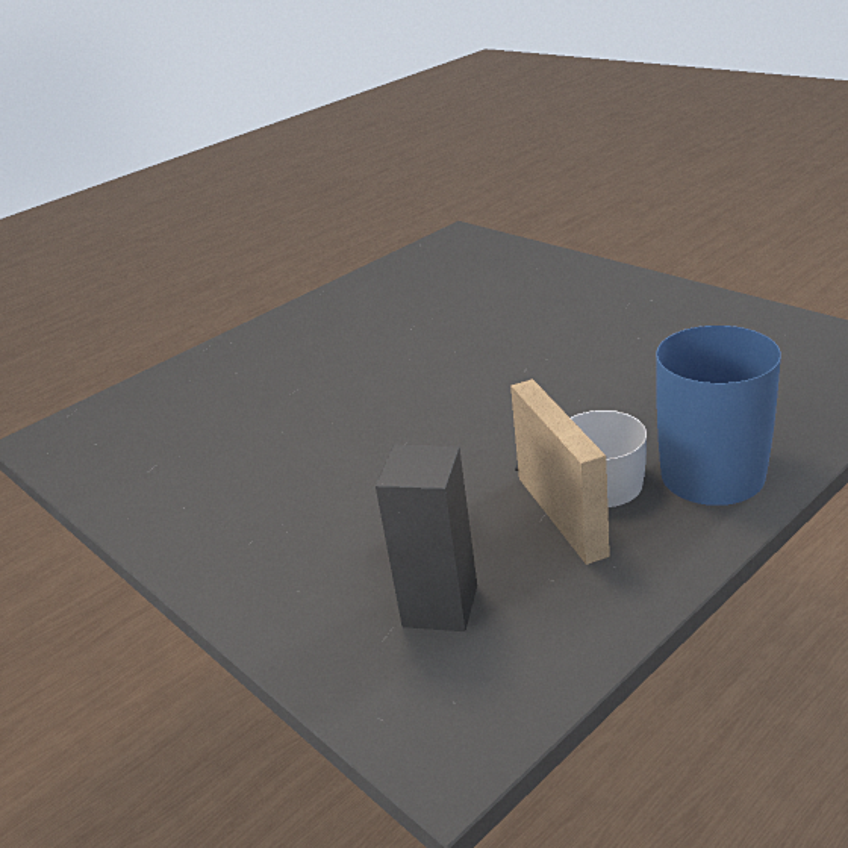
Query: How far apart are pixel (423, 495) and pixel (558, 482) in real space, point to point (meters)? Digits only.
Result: 0.214
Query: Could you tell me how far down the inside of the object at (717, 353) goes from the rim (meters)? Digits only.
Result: 0.158
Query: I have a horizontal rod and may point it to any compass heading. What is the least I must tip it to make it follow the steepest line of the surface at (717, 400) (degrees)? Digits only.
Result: 90
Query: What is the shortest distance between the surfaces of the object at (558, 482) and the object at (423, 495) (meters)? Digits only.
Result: 0.116
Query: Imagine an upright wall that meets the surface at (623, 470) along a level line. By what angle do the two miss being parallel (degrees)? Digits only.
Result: 2
